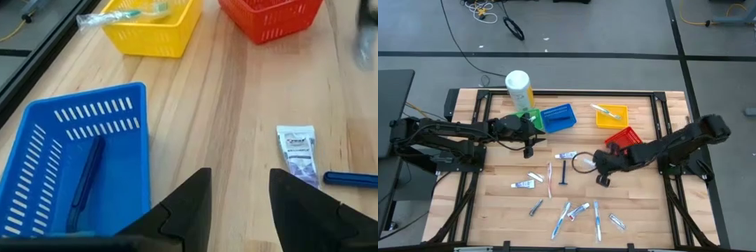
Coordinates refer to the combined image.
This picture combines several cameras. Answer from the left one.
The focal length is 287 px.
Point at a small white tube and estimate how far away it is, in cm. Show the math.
Position in the image: (295, 149)
Opposite edges: (283, 158), (313, 155)
Span in pixels = sqrt((313 - 283)**2 + (158 - 155)**2) = 30 px
Actual span ~ 2.8 cm
Distance from the camera = focal length * actual span / span in pixels = 287 * 2.8 / 30 = 26.8 cm
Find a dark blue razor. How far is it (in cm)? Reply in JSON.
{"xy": [86, 184], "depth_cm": 26.1}
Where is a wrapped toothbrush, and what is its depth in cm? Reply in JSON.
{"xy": [121, 14], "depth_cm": 35.6}
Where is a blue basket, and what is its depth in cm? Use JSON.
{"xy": [64, 171], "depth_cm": 28.1}
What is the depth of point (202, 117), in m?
0.32
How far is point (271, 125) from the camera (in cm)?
30.1
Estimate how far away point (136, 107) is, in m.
0.28
